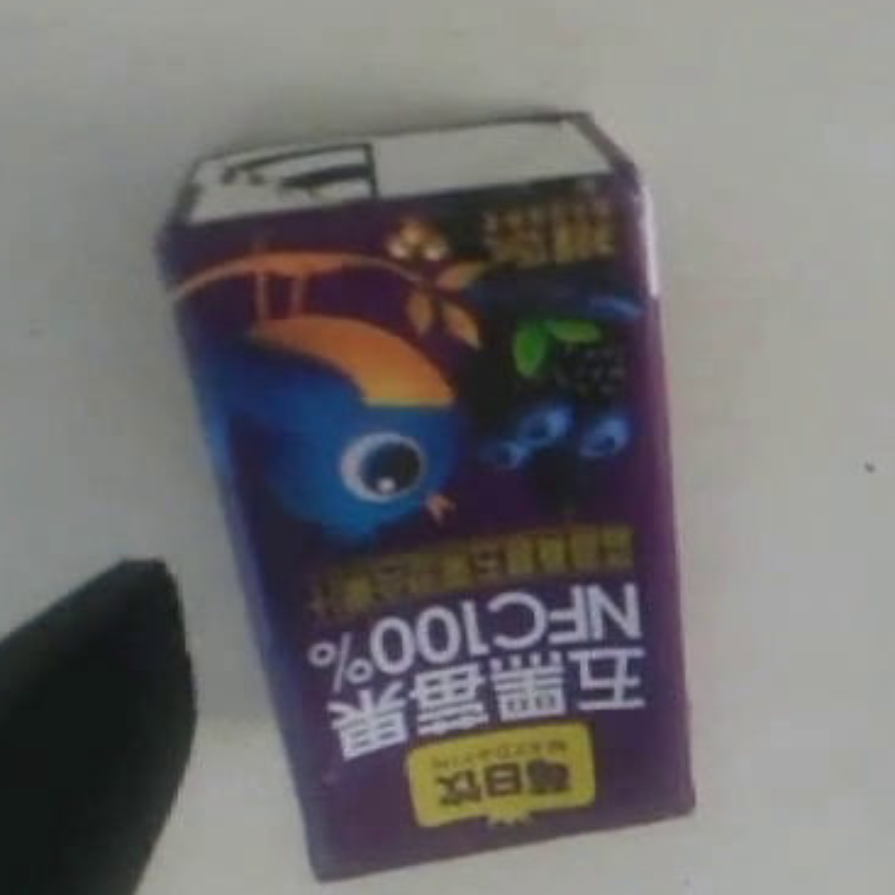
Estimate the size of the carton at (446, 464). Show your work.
True size ~ 8.6 cm
Endpoints: (387, 135), (516, 845)
Size in the image = sqrt((516 - 387)**2 + (845 - 135)**2) = 722 px
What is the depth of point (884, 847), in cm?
19.8
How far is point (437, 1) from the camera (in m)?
0.142
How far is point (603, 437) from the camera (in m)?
0.125
